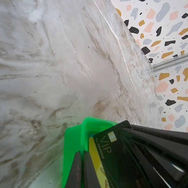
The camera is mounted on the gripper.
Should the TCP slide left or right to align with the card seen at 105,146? Right.
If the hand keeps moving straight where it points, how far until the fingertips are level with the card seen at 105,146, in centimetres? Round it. Around 3 cm forward.
